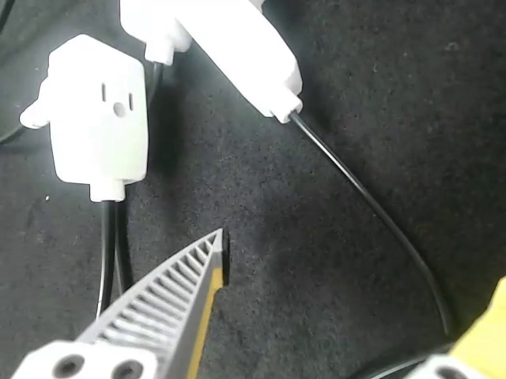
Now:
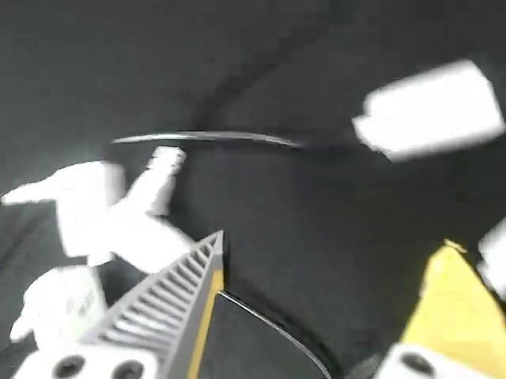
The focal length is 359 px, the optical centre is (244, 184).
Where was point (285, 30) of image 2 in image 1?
out of view
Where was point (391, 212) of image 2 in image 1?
out of view
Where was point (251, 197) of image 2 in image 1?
[419, 46]
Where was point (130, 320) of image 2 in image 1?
on the gripper
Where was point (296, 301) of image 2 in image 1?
[431, 216]
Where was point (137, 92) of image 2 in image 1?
out of view
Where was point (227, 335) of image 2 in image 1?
[308, 230]
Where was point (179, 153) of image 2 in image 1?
out of view
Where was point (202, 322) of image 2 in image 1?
on the gripper
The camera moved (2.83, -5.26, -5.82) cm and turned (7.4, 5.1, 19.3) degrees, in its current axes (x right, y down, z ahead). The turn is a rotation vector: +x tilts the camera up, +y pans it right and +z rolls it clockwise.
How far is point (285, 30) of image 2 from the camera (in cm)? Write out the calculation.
Same point in image 1: out of view, so can't triangulate
Depth by eye ≈ 19.6 cm
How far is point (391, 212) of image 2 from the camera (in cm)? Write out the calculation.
Same point in image 1: out of view, so can't triangulate
Depth by eye ≈ 17.6 cm
